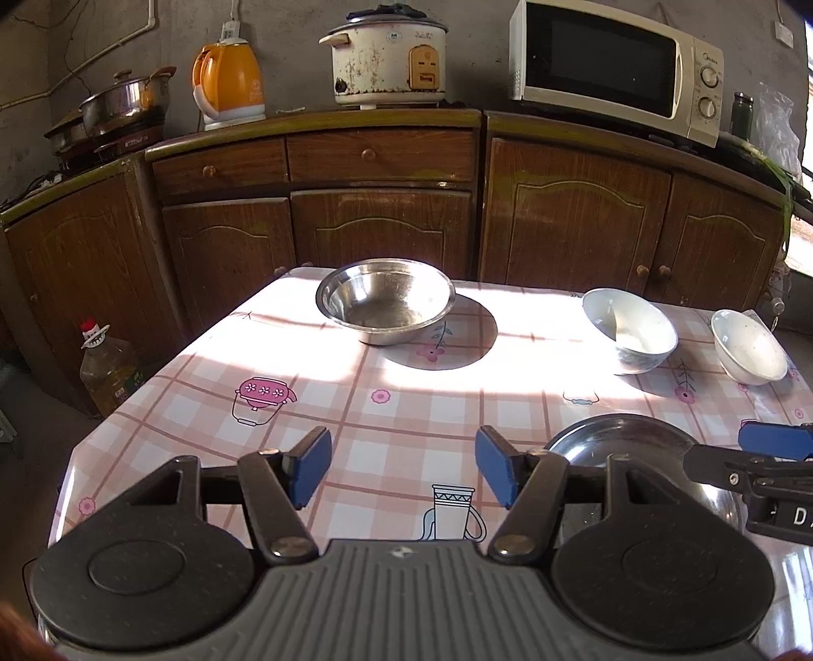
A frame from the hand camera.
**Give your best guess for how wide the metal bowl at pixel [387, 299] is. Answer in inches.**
6.4 in

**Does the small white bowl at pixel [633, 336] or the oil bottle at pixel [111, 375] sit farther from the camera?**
the oil bottle

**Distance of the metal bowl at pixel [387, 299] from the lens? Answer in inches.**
19.9 in

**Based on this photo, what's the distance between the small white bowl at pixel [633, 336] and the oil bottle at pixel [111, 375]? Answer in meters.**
1.049 m

